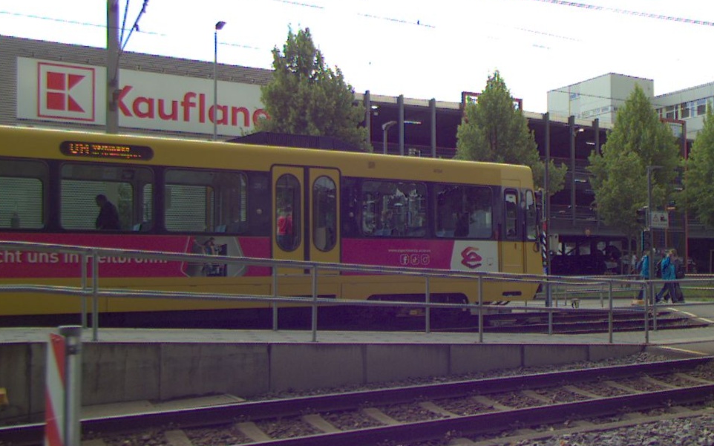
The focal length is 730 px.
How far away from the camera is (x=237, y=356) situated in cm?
802

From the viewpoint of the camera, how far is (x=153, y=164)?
13132 millimetres

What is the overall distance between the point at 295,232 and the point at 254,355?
6167mm

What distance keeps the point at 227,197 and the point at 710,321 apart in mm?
10486

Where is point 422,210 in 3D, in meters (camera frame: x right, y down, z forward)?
(1.41, -0.25, 15.42)

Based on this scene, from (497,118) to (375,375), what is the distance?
1202 inches

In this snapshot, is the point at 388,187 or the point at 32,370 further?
the point at 388,187

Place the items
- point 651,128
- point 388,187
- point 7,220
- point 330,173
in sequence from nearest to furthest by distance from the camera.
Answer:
point 7,220 → point 330,173 → point 388,187 → point 651,128

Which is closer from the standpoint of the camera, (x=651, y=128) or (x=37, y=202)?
(x=37, y=202)

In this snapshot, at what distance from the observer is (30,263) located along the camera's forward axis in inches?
482

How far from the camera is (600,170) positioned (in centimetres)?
4445

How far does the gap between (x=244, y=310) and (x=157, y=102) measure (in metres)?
27.6

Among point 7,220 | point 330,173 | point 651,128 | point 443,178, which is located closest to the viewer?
point 7,220

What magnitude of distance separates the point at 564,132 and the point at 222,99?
29306 mm

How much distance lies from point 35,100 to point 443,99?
23977 millimetres

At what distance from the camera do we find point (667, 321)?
14852 millimetres

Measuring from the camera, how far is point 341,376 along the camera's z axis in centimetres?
862

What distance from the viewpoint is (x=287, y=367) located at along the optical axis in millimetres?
8260

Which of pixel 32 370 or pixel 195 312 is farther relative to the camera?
pixel 195 312

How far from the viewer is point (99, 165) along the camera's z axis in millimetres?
14946

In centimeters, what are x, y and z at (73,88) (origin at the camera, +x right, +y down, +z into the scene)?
(-1400, -637, 3736)

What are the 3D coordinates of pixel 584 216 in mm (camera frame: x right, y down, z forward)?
(16637, -447, 52432)

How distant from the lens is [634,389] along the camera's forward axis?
26.9 ft
